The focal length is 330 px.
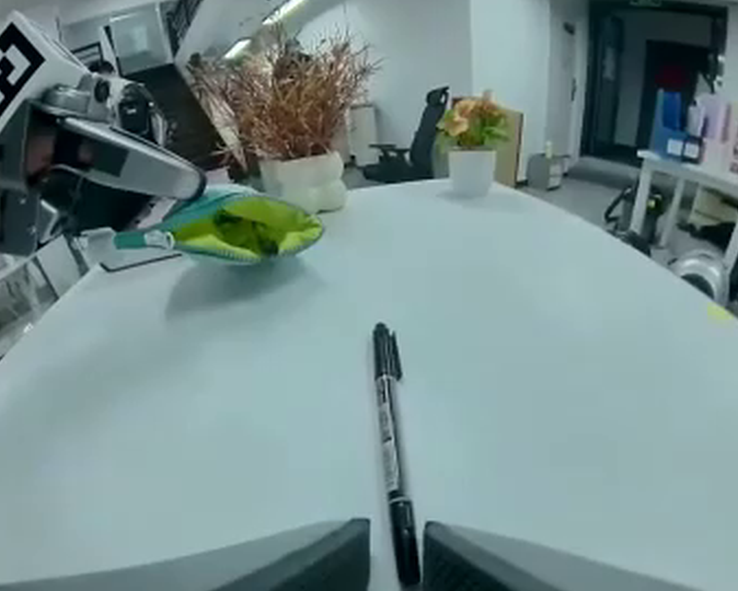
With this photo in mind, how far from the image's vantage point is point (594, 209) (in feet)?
9.73

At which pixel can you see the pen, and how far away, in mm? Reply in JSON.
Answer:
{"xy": [386, 436], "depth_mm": 131}

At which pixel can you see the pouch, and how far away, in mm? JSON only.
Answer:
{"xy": [241, 226], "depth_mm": 271}

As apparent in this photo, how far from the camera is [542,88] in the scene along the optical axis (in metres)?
3.39

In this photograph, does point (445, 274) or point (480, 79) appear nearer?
point (445, 274)

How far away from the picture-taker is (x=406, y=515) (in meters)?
0.11

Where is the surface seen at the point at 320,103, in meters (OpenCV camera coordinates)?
(-0.061, -0.238, 0.398)

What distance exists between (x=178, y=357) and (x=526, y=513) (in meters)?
0.23

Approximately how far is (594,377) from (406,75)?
4.07m

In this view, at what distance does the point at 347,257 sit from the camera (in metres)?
0.33

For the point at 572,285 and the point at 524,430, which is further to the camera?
the point at 572,285

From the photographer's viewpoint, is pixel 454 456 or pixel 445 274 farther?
pixel 445 274

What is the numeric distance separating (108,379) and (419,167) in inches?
114.81

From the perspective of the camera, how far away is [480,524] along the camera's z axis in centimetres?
9.6

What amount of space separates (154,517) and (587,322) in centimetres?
26.4

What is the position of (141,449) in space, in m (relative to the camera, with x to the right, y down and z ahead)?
(-0.122, 0.075, 0.144)

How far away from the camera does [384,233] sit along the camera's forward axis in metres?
0.38

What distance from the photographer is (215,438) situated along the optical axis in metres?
0.15

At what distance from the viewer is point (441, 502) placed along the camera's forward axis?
10.6 centimetres
